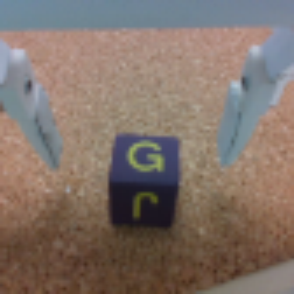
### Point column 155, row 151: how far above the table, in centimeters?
Its height is 3.6cm.

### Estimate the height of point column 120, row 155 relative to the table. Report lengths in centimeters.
Its height is 3.6cm.

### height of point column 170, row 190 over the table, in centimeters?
It's 3.3cm up.

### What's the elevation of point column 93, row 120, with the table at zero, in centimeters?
It's 0.0cm up.

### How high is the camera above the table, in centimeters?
It's 17.0cm up.

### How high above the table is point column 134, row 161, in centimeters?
Its height is 3.6cm.

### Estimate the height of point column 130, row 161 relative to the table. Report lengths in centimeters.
Its height is 3.6cm.

